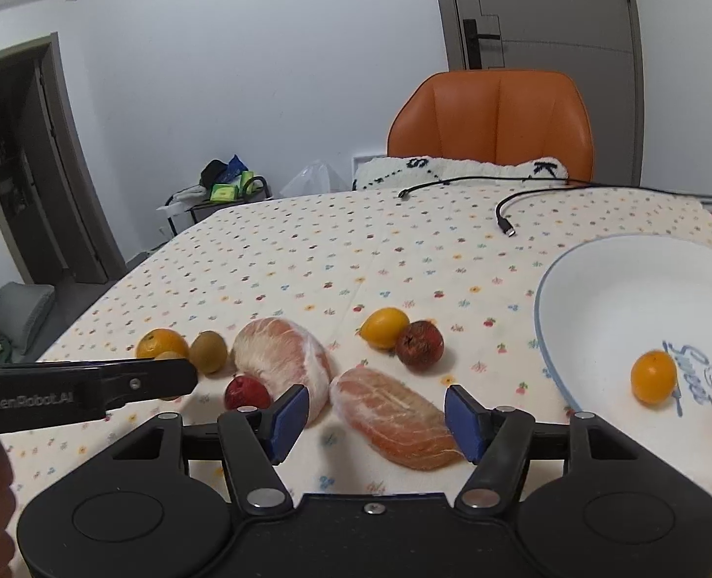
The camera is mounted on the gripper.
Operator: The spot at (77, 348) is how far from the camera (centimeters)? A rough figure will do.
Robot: Approx. 29 centimeters.
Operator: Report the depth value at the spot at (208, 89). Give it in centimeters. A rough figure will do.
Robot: Approx. 169 centimeters.
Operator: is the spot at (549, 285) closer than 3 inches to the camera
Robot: No.
